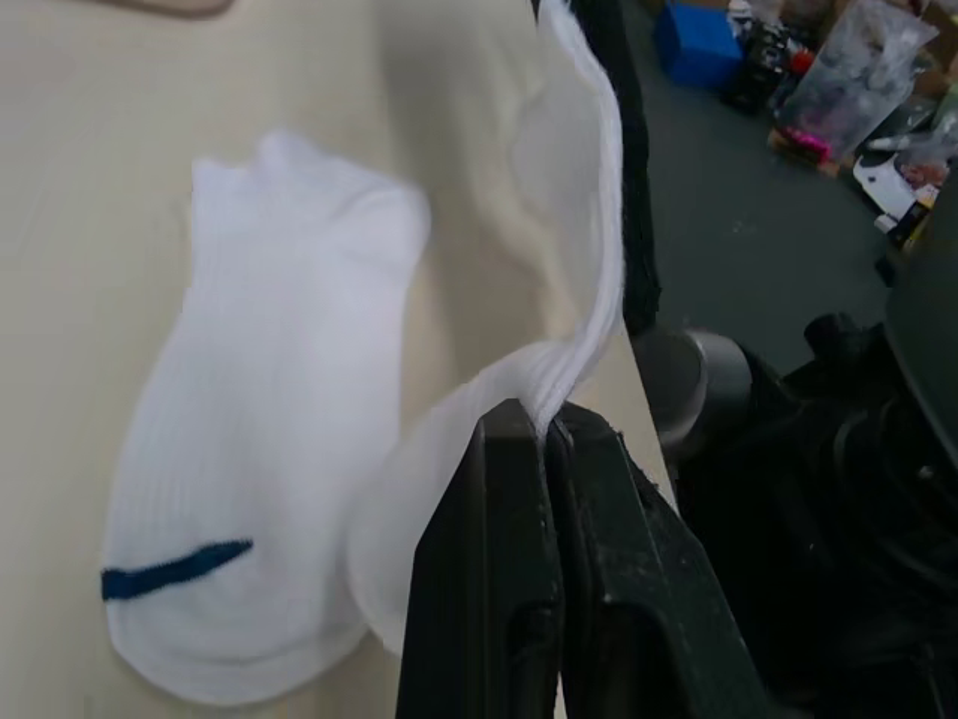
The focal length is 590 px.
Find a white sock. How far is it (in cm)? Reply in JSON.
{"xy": [267, 415], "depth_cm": 19.4}
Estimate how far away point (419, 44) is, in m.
0.365
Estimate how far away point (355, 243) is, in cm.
25.0
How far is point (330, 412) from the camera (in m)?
0.199
